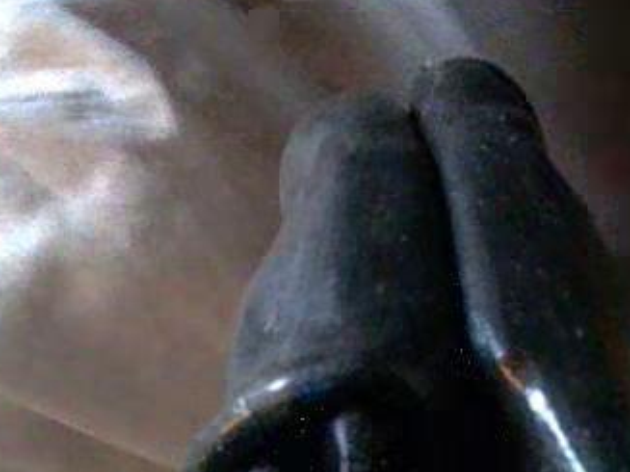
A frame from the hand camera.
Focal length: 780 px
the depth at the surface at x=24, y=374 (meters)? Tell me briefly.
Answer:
It's 0.179 m away.
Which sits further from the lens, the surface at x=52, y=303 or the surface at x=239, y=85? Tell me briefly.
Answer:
The surface at x=239, y=85 lies farther out.
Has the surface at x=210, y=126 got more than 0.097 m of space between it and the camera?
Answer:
Yes.
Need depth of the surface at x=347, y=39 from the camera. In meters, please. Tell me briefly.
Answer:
Looks like 0.360 m.
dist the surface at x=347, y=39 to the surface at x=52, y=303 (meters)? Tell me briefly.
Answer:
0.223 m or so.
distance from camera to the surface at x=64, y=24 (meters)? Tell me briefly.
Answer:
Looks like 0.229 m.
